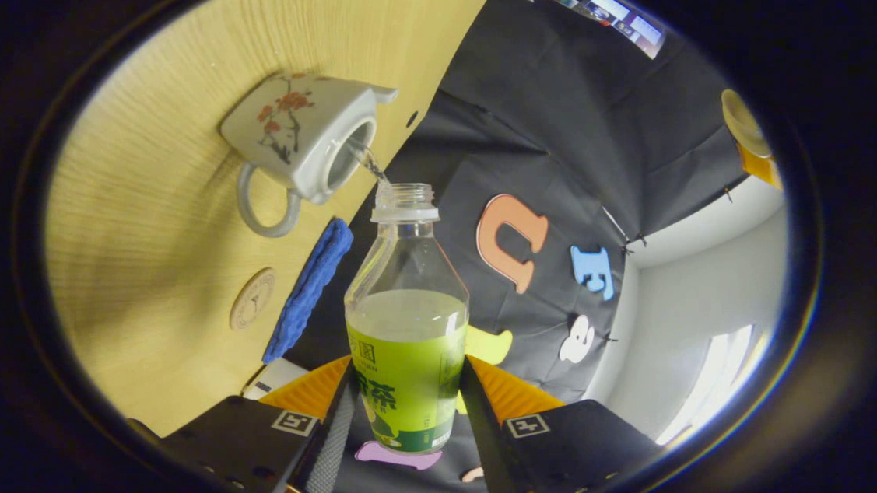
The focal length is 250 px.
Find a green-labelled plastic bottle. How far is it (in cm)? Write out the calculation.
Position in the image: (407, 294)
Edge pixels: (346, 316), (468, 320)
Size in the image = √((468 − 346)² + (320 − 316)²) = 122 px
True size ≈ 5.5 cm
Depth = focal length × true size ÷ size in the image = 250 × 5.5 ÷ 122 = 11.3 cm
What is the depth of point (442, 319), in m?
0.100
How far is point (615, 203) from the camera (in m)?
1.034
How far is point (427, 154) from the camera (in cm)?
82.3
